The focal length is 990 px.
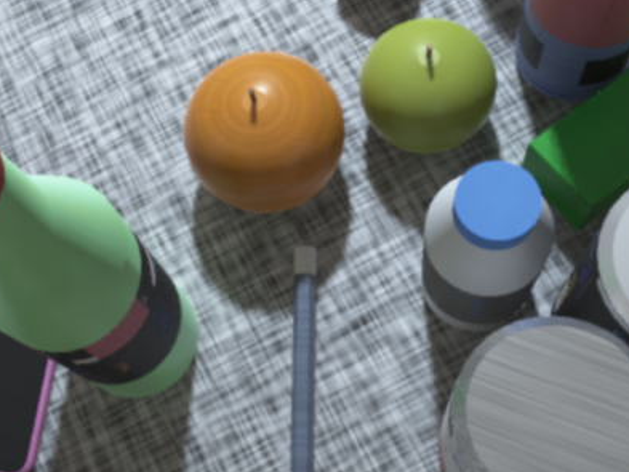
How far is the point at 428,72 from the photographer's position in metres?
0.440

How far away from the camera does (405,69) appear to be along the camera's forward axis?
442 millimetres

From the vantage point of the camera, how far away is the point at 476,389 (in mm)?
334

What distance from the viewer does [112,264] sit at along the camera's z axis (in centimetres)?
33.3

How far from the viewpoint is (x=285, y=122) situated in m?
0.428

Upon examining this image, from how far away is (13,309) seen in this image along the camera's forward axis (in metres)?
0.318
